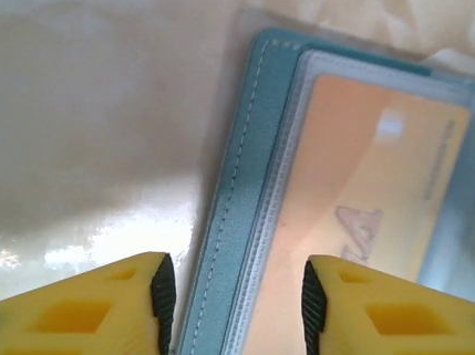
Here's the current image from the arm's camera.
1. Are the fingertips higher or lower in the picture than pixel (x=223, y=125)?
lower
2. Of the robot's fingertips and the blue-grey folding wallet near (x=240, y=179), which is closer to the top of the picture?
the blue-grey folding wallet near (x=240, y=179)
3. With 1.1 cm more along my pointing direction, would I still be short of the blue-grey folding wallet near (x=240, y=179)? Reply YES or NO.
YES
